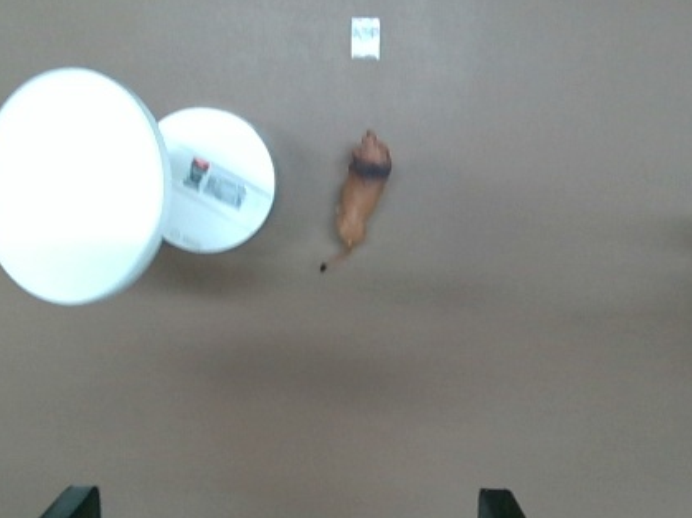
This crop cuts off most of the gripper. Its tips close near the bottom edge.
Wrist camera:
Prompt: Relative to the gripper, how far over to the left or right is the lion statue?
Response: 3.3 centimetres to the right

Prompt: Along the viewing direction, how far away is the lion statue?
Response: approximately 52.9 centimetres

